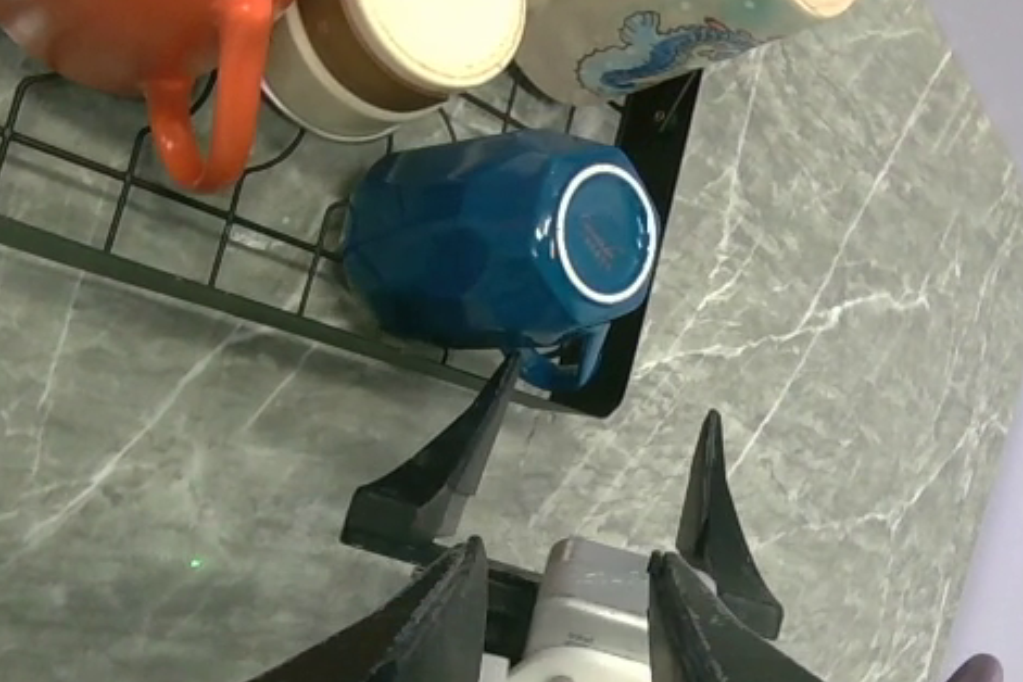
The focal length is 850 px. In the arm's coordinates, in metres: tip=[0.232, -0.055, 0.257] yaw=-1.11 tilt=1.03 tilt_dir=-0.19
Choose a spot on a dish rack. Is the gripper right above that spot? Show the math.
Dish rack: pixel (3, 120)
Where the gripper would land: (136, 446)
Error right in the image ≈ -0.036 m
Error up in the image ≈ 0.114 m
Image right, in the arm's axes = (cos(yaw), sin(yaw)) = (cos(-1.11), sin(-1.11)) = (0.445, -0.896)
Image up, in the arm's axes = (-sin(yaw), cos(yaw)) = (0.896, 0.445)
Move = error right × image right + error up × image up = -0.036 × (0.445, -0.896) + 0.114 × (0.896, 0.445) = (0.086, 0.083) m
New position = tip + move = (0.232, -0.055) + (0.086, 0.083) = (0.318, 0.028) m
Length of the move = √(0.086² + 0.083²) = 0.120 m
Lined up (within 0.02 m)? 0.120 ≥ 0.02, so no
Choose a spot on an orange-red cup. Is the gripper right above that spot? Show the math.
Orange-red cup: pixel (129, 14)
Where the gripper would land: (136, 446)
Error right in the image ≈ -0.020 m
Error up in the image ≈ 0.127 m
Image right, in the arm's axes = (cos(yaw), sin(yaw)) = (cos(-1.11), sin(-1.11)) = (0.445, -0.896)
Image up, in the arm's axes = (-sin(yaw), cos(yaw)) = (0.896, 0.445)
Move = error right × image right + error up × image up = -0.020 × (0.445, -0.896) + 0.127 × (0.896, 0.445) = (0.105, 0.074) m
New position = tip + move = (0.232, -0.055) + (0.105, 0.074) = (0.337, 0.019) m
Length of the move = √(0.105² + 0.074²) = 0.128 m
Lined up (within 0.02 m)? 0.128 ≥ 0.02, so no
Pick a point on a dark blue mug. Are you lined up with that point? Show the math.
Dark blue mug: pixel (509, 242)
Where the gripper would land: (136, 446)
Error right in the image ≈ 0.082 m
Error up in the image ≈ 0.073 m
Image right, in the arm's axes = (cos(yaw), sin(yaw)) = (cos(-1.11), sin(-1.11)) = (0.445, -0.896)
Image up, in the arm's axes = (-sin(yaw), cos(yaw)) = (0.896, 0.445)
Move = error right × image right + error up × image up = 0.082 × (0.445, -0.896) + 0.073 × (0.896, 0.445) = (0.102, -0.041) m
New position = tip + move = (0.232, -0.055) + (0.102, -0.041) = (0.334, -0.096) m
Length of the move = √(0.102² + (-0.041)²) = 0.110 m
Lined up (within 0.02 m)? 0.110 ≥ 0.02, so no
